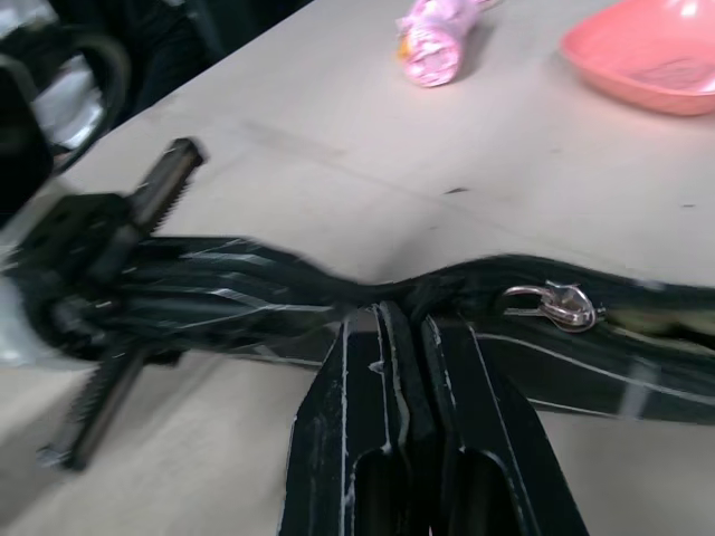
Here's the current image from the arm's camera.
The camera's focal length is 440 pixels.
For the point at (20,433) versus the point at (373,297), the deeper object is the point at (20,433).
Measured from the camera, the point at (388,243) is 27.4 cm away.
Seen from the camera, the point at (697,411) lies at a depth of 8.9 cm.
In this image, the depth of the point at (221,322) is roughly 11.9 cm.
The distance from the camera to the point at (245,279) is 11.7 cm.
